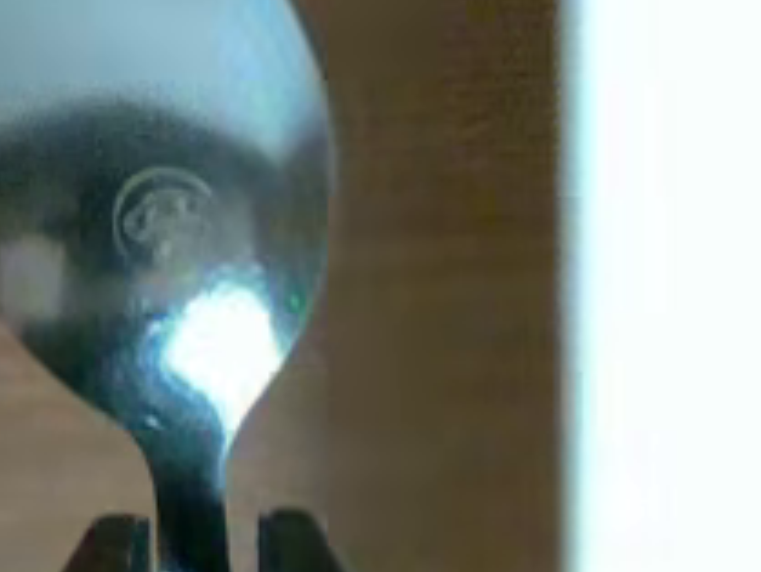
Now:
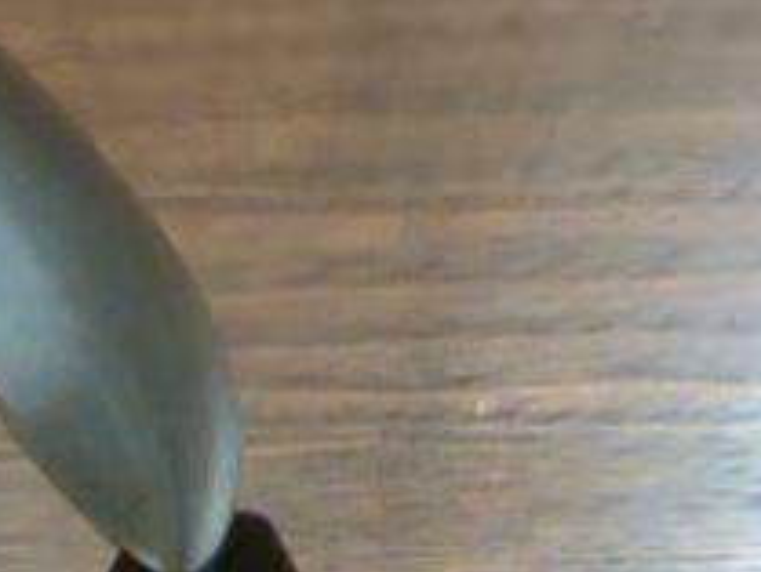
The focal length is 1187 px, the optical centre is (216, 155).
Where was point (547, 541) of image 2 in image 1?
out of view
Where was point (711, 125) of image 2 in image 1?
out of view
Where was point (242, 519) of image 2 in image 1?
on the gripper
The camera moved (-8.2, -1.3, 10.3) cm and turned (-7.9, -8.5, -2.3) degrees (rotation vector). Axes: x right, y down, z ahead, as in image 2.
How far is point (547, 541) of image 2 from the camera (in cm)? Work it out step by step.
Match in image 1: out of view, so can't triangulate
Depth by eye ≈ 13.2 cm
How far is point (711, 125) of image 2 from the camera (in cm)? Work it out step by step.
Match in image 1: out of view, so can't triangulate
Depth by eye ≈ 12.0 cm
